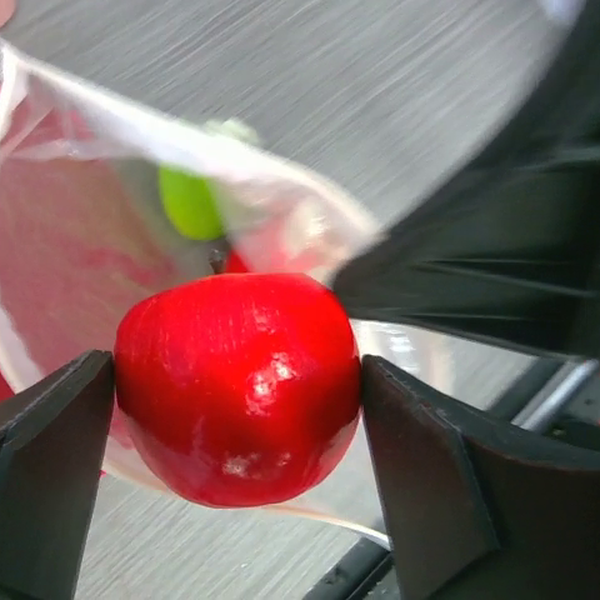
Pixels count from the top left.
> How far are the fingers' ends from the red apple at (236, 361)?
2.9 cm
